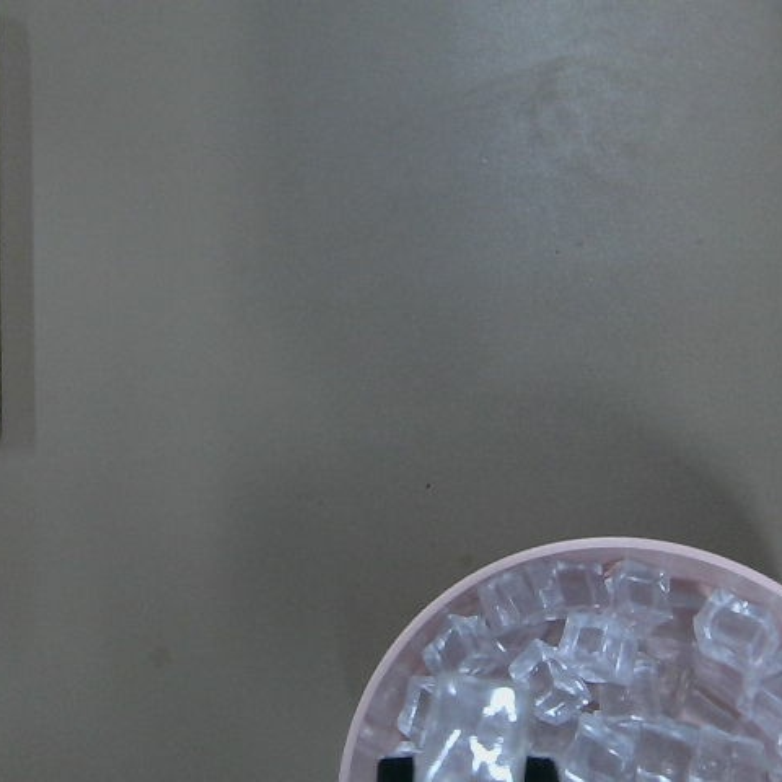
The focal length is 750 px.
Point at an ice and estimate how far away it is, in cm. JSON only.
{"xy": [476, 740], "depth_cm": 16.8}
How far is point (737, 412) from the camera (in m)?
0.352
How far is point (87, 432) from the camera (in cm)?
39.8
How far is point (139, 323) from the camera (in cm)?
39.8
